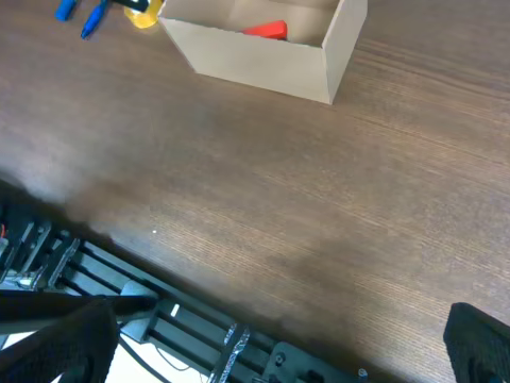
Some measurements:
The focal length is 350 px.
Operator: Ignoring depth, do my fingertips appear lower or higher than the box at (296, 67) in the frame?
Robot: In the frame, the fingertips appear lower than the box at (296, 67).
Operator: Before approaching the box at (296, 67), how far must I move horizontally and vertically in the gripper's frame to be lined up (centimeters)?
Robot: You'd move 1.3 centimeters right and 3.7 centimeters up.
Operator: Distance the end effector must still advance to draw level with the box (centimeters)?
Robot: 32.0 centimeters.
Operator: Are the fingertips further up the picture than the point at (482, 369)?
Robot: Yes.
